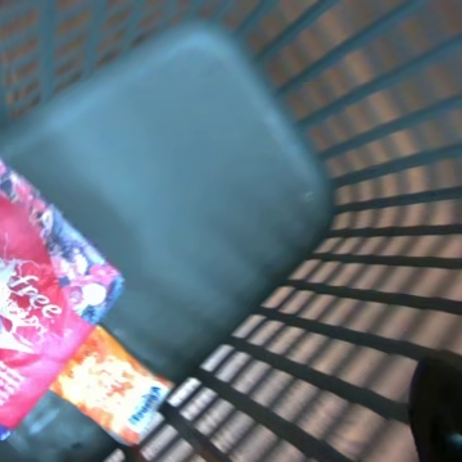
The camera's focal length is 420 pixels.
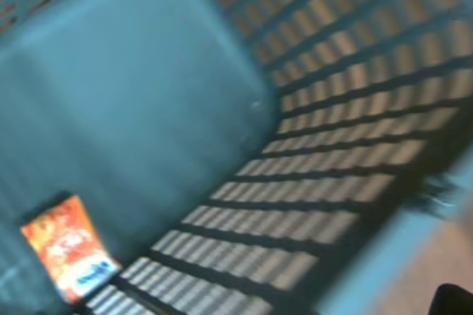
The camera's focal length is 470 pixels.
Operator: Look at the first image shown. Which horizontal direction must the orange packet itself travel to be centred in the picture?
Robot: right
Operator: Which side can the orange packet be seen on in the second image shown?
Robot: left
